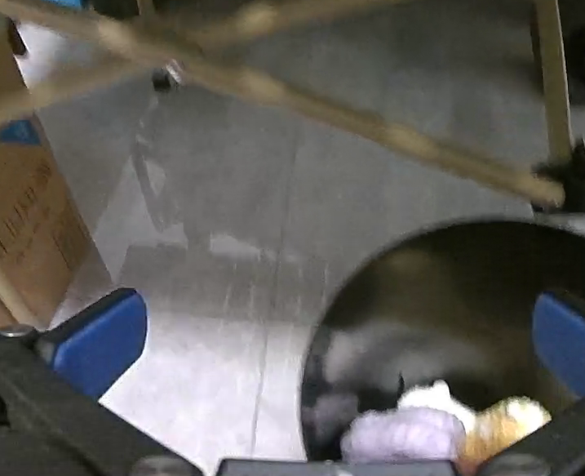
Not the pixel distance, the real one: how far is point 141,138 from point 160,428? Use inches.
They're about 15.5 inches apart.
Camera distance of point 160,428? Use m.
It's about 0.559 meters away.
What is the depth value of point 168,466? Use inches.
The depth is 2.6 inches.
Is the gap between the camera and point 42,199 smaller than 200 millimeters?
No
